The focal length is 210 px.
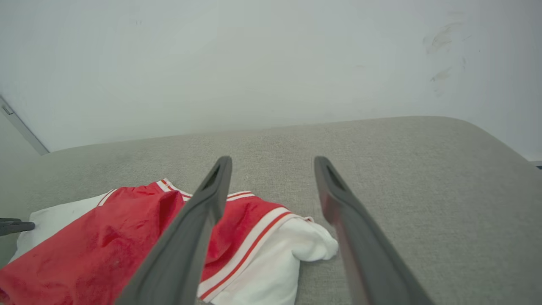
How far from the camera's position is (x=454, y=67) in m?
0.494

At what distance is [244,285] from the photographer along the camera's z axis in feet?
0.612

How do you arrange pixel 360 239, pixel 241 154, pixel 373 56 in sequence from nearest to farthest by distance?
pixel 360 239, pixel 241 154, pixel 373 56

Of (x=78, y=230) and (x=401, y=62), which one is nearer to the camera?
(x=78, y=230)

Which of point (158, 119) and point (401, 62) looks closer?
point (401, 62)

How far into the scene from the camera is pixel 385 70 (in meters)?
0.520

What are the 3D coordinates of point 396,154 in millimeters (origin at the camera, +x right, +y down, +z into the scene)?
(191, 7, 309)

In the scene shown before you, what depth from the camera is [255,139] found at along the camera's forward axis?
1.335 ft

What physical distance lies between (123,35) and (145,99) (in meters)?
0.179

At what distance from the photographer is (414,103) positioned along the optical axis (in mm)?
558

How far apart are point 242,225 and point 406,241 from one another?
0.164 m

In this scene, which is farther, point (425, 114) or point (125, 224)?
point (425, 114)

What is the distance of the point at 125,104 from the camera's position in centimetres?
65.4

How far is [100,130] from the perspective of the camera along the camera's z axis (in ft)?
2.389

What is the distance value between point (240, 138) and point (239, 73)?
0.234m

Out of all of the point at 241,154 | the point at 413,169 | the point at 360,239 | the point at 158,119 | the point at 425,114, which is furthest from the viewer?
the point at 158,119

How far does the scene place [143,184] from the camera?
1.097 feet

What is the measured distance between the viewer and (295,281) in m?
0.184

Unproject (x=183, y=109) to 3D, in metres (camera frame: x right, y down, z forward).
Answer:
(-0.269, -0.128, 0.641)

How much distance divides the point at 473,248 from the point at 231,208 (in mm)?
237

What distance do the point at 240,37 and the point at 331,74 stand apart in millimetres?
249

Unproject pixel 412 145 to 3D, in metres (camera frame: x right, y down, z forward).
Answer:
(0.227, -0.008, 0.326)

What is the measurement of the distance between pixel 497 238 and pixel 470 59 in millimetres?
499
